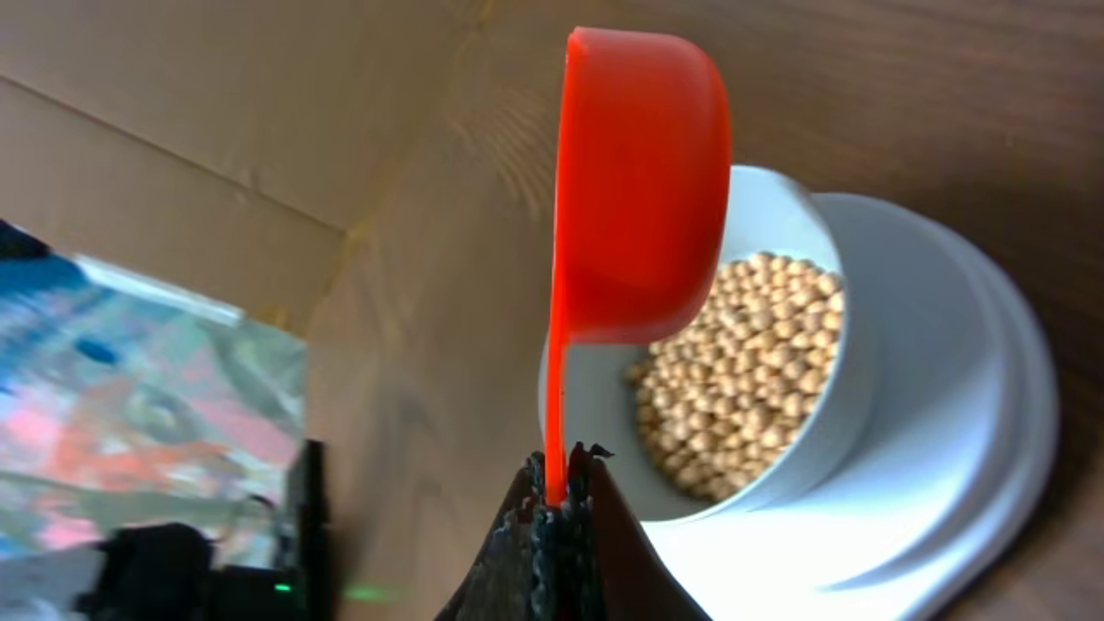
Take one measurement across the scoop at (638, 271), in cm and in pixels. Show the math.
True span ≈ 2.9 cm
Endpoints: (554, 265), (710, 277)
Span in the image = √((710 - 554)² + (277 - 265)²) = 156 px
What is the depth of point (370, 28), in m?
0.797
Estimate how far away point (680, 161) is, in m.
0.095
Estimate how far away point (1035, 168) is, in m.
0.191
